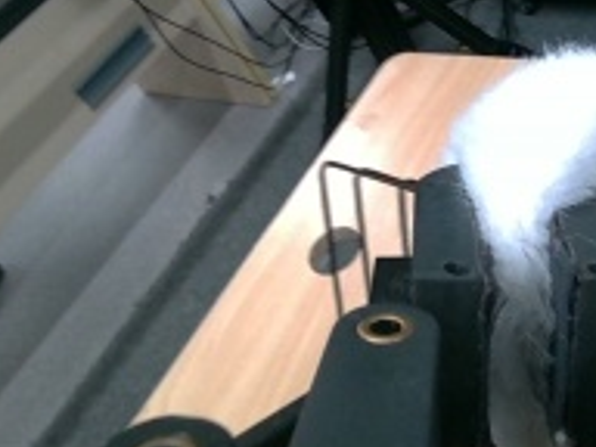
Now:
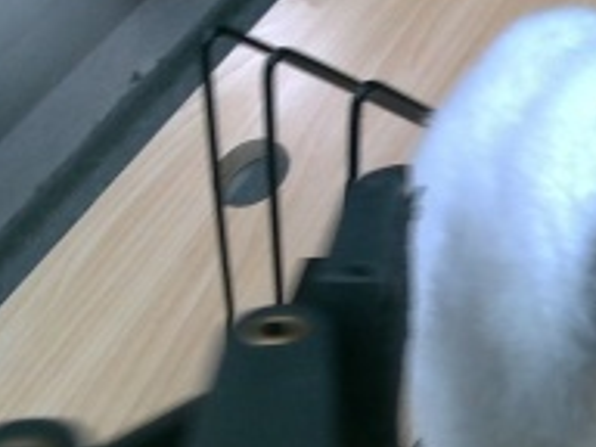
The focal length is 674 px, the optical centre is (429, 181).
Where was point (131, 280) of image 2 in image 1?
[264, 332]
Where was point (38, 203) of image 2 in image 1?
[139, 316]
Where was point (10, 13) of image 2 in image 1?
[99, 158]
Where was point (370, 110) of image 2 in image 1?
[412, 198]
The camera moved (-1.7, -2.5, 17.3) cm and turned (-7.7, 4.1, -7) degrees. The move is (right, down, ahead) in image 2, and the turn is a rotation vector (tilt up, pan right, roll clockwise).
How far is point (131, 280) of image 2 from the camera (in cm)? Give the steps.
Same point in image 1: (264, 332)
Lens distortion: small
Corrected for the turn = (264, 332) rotated by (7.7, -4.1, 7) degrees = (204, 217)
Shift in x = 204 - 131 = 73 px
Pixels from centre = 204 - 429 = -225 px
Depth = (focal length × move right - pixels from centre × move ahead) / shift = (674 × (-1.7) - (-225) × 17.3) / 73 = (-1145.8 - (-3892.5)) / 73 = 2746.7 / 73 = 37.6 cm
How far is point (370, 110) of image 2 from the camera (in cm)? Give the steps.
Same point in image 1: (412, 198)
Lens distortion: small
Corrected for the turn = (412, 198) rotated by (7.7, -4.1, 7) degrees = (367, 102)
Shift in y = 102 - 110 = -8 px, too small to triangulate
Depth by eye ≈ 40.6 cm
